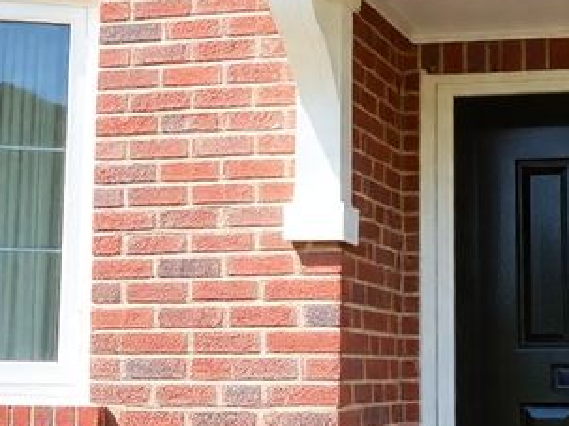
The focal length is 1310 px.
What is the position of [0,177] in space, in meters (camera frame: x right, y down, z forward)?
(-1.11, -0.14, 5.14)

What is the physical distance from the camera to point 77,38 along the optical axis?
514 cm

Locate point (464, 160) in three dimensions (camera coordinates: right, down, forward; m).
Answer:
(0.77, -0.23, 5.62)

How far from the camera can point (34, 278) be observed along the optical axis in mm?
5072

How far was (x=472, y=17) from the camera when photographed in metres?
5.33

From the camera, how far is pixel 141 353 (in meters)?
4.84

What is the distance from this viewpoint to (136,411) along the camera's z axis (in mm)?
4812

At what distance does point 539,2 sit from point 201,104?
1375 mm

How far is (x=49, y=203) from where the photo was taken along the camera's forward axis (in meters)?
5.10

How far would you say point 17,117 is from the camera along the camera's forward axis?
5167 mm

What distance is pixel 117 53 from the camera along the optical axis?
5.04 m

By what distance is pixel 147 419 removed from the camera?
4.80m

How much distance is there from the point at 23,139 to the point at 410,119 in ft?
5.30

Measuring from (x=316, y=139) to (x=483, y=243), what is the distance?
3.92 ft

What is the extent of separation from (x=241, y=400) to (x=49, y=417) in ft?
2.31

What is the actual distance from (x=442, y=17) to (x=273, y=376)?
1676mm

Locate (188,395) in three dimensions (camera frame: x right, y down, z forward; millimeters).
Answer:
(-347, 661, 4770)

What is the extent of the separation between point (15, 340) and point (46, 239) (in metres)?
0.40
